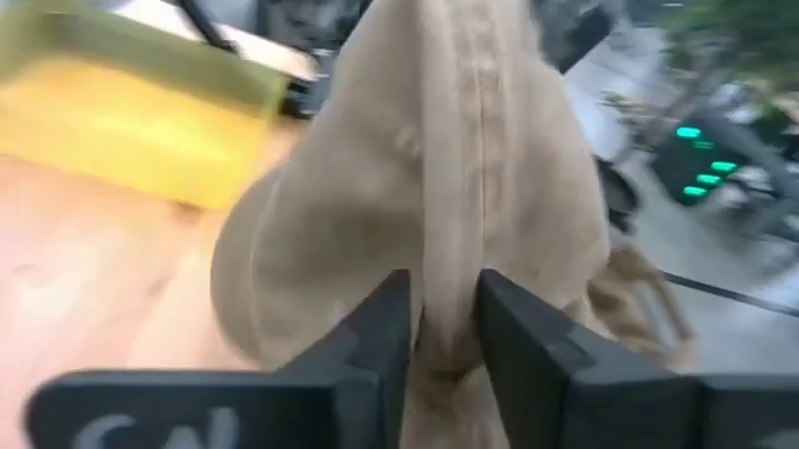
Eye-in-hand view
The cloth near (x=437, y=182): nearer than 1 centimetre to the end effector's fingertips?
no

